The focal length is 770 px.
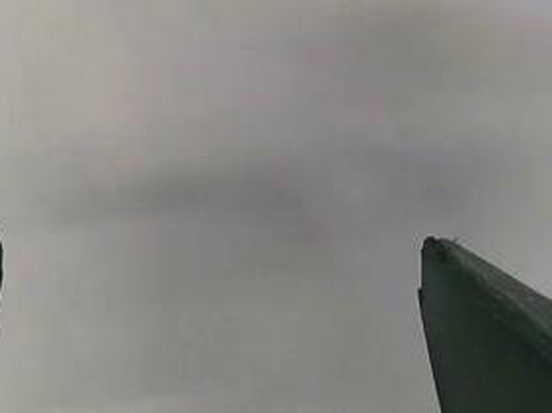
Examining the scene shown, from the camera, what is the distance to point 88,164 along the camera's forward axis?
217 millimetres

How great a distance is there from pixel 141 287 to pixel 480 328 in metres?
0.130

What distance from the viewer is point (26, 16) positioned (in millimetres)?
208

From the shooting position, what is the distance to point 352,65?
0.228 meters

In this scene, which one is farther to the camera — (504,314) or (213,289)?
(213,289)

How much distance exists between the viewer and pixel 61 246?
21.8cm

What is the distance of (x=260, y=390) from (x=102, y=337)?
51mm

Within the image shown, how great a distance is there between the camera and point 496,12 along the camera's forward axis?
234 millimetres

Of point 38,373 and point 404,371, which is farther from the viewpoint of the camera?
point 404,371

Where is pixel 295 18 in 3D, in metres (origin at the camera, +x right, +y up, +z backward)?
(0.006, 0.055, -0.222)

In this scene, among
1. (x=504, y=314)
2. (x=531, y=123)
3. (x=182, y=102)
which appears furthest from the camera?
(x=531, y=123)

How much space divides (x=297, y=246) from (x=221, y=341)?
3.7cm

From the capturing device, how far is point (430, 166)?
9.32 inches

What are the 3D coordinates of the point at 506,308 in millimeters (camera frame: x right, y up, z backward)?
(31, -14, -107)

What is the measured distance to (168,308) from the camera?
22.7 centimetres

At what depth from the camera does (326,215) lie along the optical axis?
233mm

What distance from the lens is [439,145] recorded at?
23.6 cm

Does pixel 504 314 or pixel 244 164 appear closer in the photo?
pixel 504 314

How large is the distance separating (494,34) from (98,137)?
124 millimetres

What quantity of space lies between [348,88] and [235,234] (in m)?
0.055

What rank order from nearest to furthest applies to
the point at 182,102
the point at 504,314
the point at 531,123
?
the point at 504,314 → the point at 182,102 → the point at 531,123

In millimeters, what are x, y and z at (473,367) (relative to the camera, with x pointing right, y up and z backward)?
(30, -24, -119)

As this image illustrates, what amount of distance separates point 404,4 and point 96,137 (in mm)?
100
